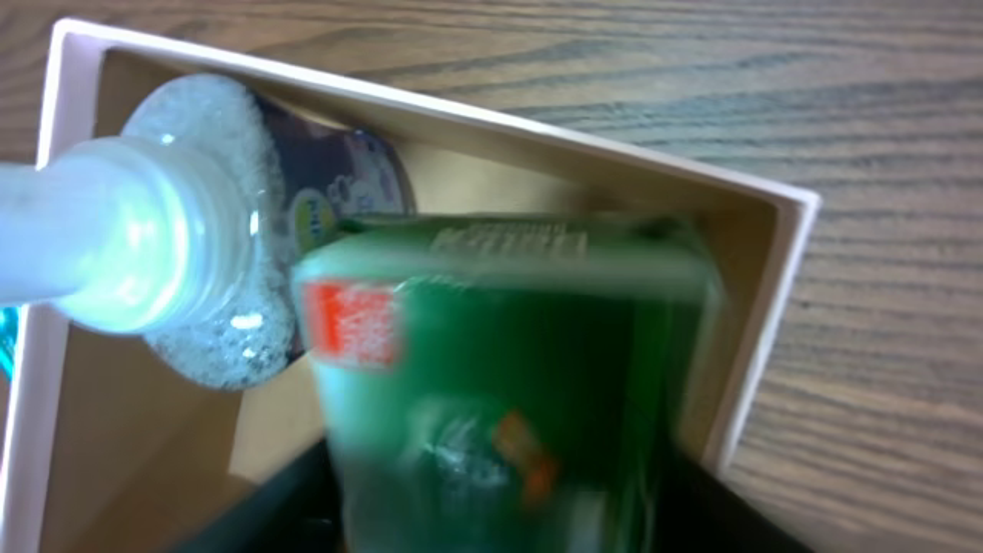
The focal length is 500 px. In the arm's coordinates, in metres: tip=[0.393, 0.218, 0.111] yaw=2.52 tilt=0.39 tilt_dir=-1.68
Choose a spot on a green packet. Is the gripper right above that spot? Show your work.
Green packet: at (507, 384)
Spot straight below the gripper: (485, 457)
Offset right in the picture ≈ 0.008 m
Offset up in the picture ≈ 0.024 m
Picture right, in the arm's axes = (cos(yaw), sin(yaw)) = (cos(2.52), sin(2.52)) = (-0.813, 0.582)
Picture up, in the arm's axes = (-sin(yaw), cos(yaw)) = (-0.582, -0.813)
Move = offset right × picture right + offset up × picture up = 0.008 × (-0.813, 0.582) + 0.024 × (-0.582, -0.813) = (-0.020, -0.015) m
Goal = tip + move = (0.393, 0.218) + (-0.020, -0.015) = (0.373, 0.203) m
Length of the move = √((-0.020)² + (-0.015)²) = 0.025 m
Lined up (within 0.02 m)? 0.025 ≥ 0.02, so no
